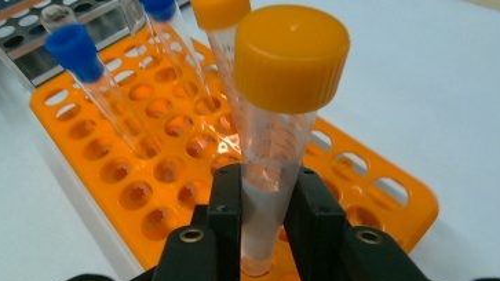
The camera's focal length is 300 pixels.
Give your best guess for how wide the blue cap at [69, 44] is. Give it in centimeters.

About 1.5 centimeters.

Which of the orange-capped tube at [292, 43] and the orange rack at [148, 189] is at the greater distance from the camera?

The orange rack.

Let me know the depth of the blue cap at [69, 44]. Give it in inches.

About 4.4 inches.

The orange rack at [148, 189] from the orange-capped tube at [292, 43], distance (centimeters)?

About 13.2 centimeters.

